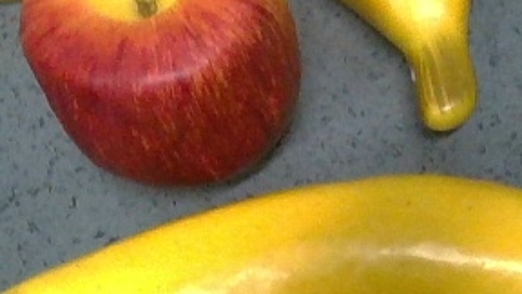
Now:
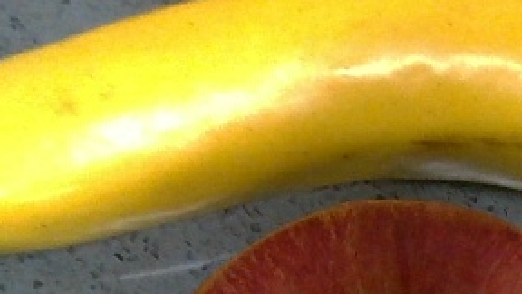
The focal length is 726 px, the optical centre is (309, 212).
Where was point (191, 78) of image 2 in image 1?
[178, 287]
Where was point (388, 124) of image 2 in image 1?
out of view
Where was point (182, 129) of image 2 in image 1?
out of view
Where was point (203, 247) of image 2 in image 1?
out of view
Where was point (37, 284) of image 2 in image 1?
out of view
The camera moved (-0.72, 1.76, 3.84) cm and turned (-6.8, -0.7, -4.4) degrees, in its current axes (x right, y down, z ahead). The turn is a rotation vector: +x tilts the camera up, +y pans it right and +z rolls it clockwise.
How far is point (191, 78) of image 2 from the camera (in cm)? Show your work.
Match in image 1: (178, 287)
Lens distortion: small
Without the rotation = (178, 287) rotated by (6.8, 0.7, 4.4) degrees = (186, 191)
Shift in y = 191 - 78 = 113 px
Pixels from centre = 191 - 212 = -21 px
Depth = (focal length · move down - pixels from centre · move ahead) / shift = (726 · 1.76 - (-21) · 3.84) / 113 = (1277.76 - (-80.64)) / 113 = 1358.4 / 113 = 12.0 cm
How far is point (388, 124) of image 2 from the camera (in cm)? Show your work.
Match in image 1: out of view, so can't triangulate
Depth ≈ 12.3 cm
